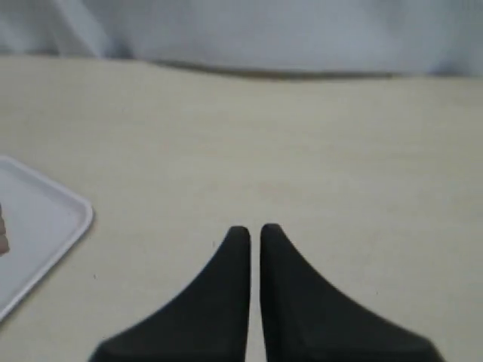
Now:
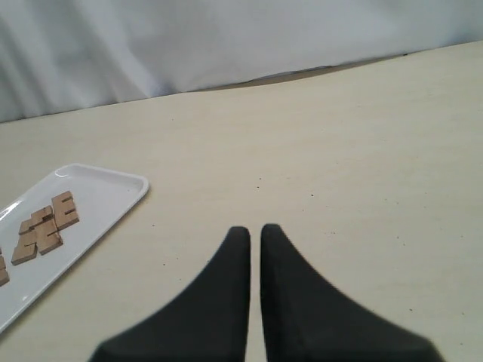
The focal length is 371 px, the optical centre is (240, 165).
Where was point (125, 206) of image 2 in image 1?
[65, 239]
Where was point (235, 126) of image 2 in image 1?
[199, 135]
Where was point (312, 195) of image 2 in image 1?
hidden
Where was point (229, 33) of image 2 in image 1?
[206, 12]
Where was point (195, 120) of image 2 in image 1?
[153, 112]
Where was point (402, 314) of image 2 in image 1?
out of view
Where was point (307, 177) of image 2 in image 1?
hidden
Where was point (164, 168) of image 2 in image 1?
[114, 185]
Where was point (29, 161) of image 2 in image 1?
out of view
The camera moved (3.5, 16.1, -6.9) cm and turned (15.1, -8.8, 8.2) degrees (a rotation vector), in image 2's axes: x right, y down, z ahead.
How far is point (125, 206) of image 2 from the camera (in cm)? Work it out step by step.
In image 1: (65, 239)
Lens distortion: small
Corrected for the turn = (65, 239) rotated by (-15.1, 8.8, -8.2) degrees = (137, 363)
Parallax in y = 363 − 206 = 157 px
Pixels from centre = 363 − 165 = 198 px
Depth = (focal length × move down − pixels from centre × move ahead) / parallax = (371 × 16.1 − 198 × (-6.9)) / 157 = (5973.1 − (-1366.2)) / 157 = 7339.3 / 157 = 46.7 cm
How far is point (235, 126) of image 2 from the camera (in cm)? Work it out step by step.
In image 1: (199, 135)
Lens distortion: small
Corrected for the turn = (199, 135) rotated by (-15.1, 8.8, -8.2) degrees = (259, 235)
Parallax in y = 235 − 126 = 109 px
Pixels from centre = 235 − 165 = 70 px
Depth = (focal length × move down − pixels from centre × move ahead) / parallax = (371 × 16.1 − 70 × (-6.9)) / 109 = (5973.1 − (-483)) / 109 = 6456.1 / 109 = 59.2 cm
